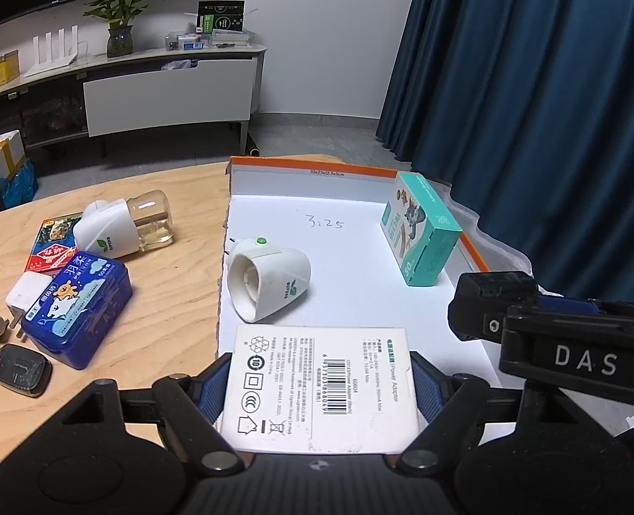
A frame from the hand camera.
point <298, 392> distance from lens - 0.111 metres
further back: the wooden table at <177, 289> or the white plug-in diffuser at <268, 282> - the wooden table
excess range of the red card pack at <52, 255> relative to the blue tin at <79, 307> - 0.049 metres
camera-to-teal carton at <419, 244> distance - 0.280 metres
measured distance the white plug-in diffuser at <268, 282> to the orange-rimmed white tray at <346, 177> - 0.202 metres
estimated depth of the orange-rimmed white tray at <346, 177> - 0.379 metres
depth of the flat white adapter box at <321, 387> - 0.112 metres
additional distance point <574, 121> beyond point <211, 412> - 0.640 metres
